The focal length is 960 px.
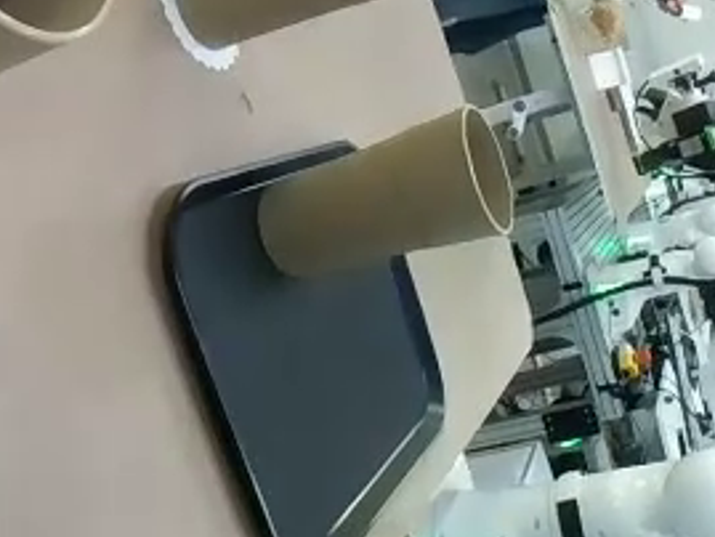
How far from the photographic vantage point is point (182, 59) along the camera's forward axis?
648mm

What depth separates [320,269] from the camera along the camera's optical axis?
2.213 ft

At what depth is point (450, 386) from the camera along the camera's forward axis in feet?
3.189

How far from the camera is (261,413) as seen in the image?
61.7 centimetres

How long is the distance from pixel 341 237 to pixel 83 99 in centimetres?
19.5

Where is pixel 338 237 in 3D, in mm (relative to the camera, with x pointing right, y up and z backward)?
(-12, 20, -633)

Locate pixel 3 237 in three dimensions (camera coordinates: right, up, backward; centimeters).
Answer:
(-16.5, 1.7, -43.2)

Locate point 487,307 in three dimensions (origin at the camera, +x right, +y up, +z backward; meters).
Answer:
(0.161, -0.047, -1.183)

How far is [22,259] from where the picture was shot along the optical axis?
44.2 cm

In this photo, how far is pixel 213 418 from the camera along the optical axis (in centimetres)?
56.2

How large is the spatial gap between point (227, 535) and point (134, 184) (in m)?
0.211

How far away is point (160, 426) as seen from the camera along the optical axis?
1.674 feet

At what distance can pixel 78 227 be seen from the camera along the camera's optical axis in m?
0.490

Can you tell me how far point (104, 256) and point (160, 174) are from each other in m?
0.093

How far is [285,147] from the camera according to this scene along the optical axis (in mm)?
778
